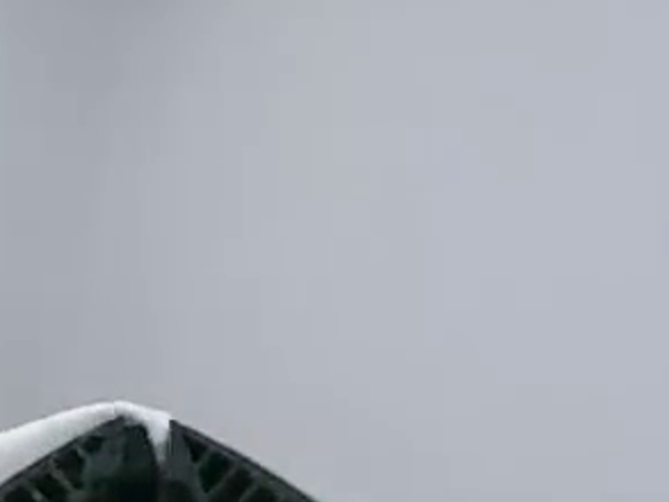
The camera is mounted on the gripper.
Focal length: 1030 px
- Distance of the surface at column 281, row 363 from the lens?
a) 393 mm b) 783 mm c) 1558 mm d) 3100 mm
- b) 783 mm
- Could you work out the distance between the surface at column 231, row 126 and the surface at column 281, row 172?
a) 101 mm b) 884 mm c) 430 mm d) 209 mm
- a) 101 mm
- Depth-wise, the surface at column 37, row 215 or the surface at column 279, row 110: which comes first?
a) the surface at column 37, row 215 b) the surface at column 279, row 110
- b) the surface at column 279, row 110
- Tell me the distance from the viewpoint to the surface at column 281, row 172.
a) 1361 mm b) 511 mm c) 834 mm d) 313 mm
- c) 834 mm
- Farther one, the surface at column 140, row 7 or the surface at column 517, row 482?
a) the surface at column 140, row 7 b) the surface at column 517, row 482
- a) the surface at column 140, row 7
